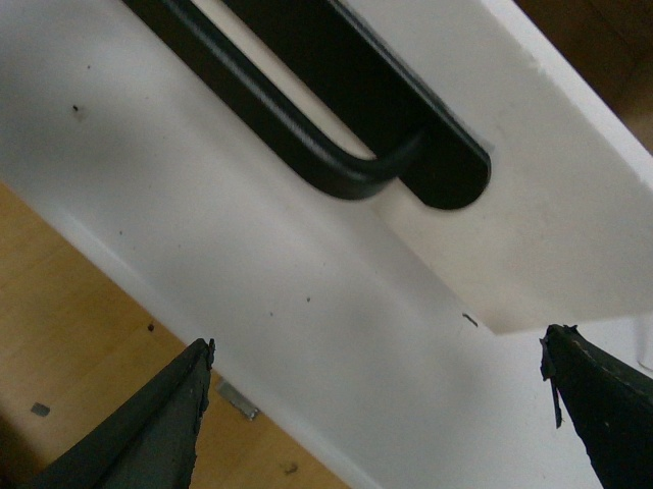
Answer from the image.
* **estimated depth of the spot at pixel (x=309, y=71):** 0.11 m
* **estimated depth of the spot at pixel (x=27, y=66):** 0.25 m
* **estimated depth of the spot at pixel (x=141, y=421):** 0.07 m
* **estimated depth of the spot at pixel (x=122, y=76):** 0.27 m
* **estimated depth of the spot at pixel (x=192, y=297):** 0.24 m
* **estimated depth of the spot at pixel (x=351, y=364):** 0.26 m
